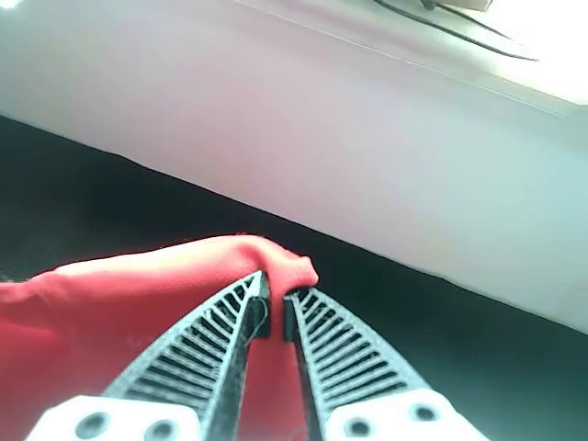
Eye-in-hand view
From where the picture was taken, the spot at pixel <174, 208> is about 51 centimeters away.
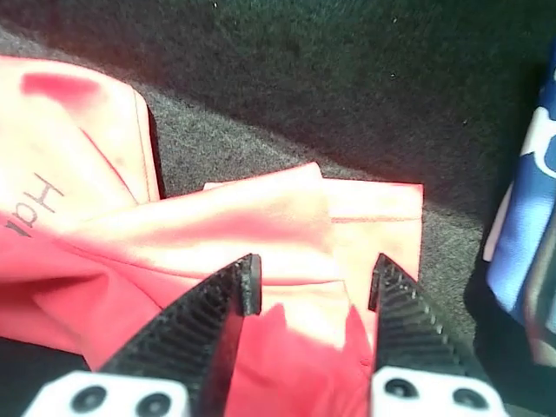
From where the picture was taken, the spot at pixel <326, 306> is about 21 centimeters away.
